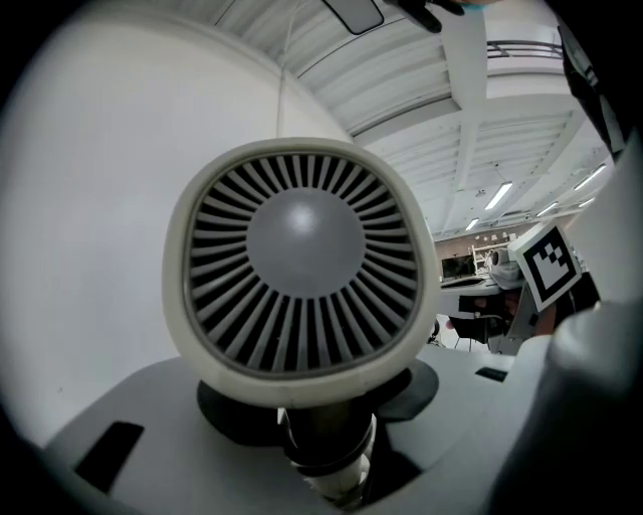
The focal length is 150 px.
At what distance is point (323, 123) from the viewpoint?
80.2cm

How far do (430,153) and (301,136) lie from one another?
1701 mm

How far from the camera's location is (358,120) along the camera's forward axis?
1085 millimetres

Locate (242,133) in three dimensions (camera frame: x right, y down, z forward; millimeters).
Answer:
(-221, -350, 330)

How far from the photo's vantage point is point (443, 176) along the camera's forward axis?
1.733 meters

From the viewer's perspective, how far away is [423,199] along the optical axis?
2447mm

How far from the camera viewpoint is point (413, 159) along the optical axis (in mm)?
1481

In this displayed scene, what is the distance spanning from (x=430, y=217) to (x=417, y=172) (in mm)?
1911

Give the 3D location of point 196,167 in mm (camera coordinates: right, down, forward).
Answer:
(-257, -185, 233)

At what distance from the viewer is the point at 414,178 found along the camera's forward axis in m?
1.871

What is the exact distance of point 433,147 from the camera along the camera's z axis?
123.5 centimetres

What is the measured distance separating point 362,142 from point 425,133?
2.121 ft

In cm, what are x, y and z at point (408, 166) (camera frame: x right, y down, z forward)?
(112.4, -116.9, 162.6)

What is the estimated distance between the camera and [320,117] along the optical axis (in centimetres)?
80.3

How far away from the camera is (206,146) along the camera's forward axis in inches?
9.79
